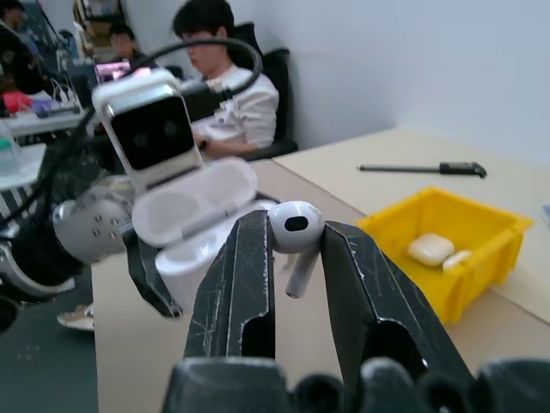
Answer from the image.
the earbud near 294,234 or the spot at 299,190 farther away: the spot at 299,190
dist the spot at 272,224 to the earbud near 294,234: 0.7 centimeters
the spot at 272,224 depth value: 9.9 centimeters
far object the spot at 211,221 vs the spot at 499,348: the spot at 499,348
the spot at 286,219/the spot at 211,220 closer to camera: the spot at 286,219
spatial distance the spot at 299,190 to the spot at 286,219: 51.5 centimeters
depth reading for the spot at 186,186: 14.6 centimeters
